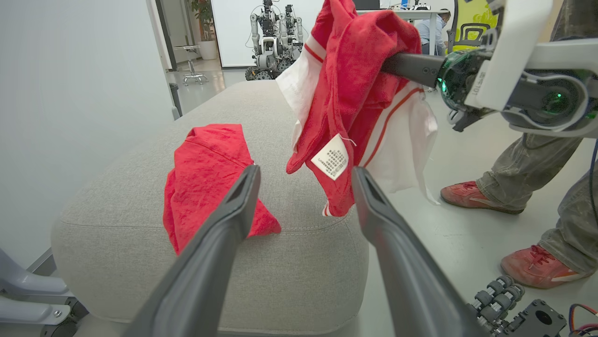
- Do you know how wide the label sticker at [331, 159] is in inches?
- about 1.0 inches
- What is the true 3D distance from the garment at [212, 158] to the label sticker at [331, 159] in inches?
- about 8.1 inches
